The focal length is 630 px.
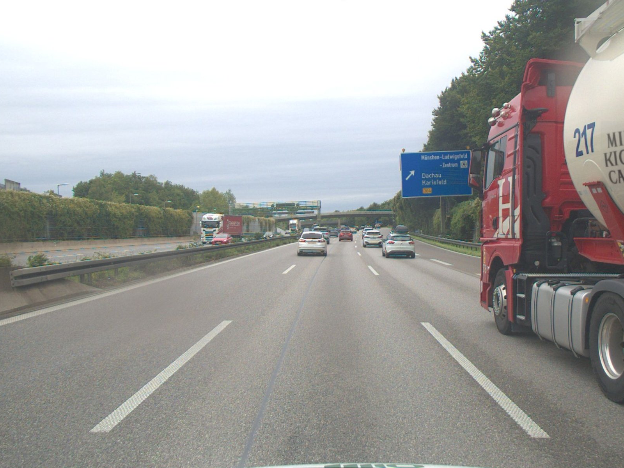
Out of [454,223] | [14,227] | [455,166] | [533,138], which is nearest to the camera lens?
[533,138]

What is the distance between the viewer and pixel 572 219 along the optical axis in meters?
7.93

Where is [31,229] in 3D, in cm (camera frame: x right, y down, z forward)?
(-2450, -37, 5625)

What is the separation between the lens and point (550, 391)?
615 centimetres

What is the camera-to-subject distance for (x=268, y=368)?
7190 mm

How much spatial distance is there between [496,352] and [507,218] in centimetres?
216

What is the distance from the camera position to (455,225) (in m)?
66.9

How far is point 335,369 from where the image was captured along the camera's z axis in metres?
7.14

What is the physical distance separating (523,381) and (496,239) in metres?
3.68

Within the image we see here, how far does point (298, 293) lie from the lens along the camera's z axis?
15769 mm

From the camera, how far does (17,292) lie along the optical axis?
1237 cm

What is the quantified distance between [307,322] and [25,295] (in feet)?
19.0

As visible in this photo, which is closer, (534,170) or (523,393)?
(523,393)

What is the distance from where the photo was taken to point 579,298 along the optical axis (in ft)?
22.1

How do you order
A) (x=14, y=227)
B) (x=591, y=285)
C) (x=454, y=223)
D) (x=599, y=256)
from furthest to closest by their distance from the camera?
1. (x=454, y=223)
2. (x=14, y=227)
3. (x=599, y=256)
4. (x=591, y=285)

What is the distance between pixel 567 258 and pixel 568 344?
1.31 meters

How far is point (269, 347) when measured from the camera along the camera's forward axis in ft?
27.8

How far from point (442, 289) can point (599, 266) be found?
9.41m

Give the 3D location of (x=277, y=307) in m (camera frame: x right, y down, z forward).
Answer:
(-0.70, 1.43, 12.84)

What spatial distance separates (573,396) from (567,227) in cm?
266

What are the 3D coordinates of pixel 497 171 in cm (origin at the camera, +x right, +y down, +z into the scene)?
(287, -92, 961)

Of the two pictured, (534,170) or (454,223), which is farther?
(454,223)

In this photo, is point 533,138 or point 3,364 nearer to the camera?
point 3,364
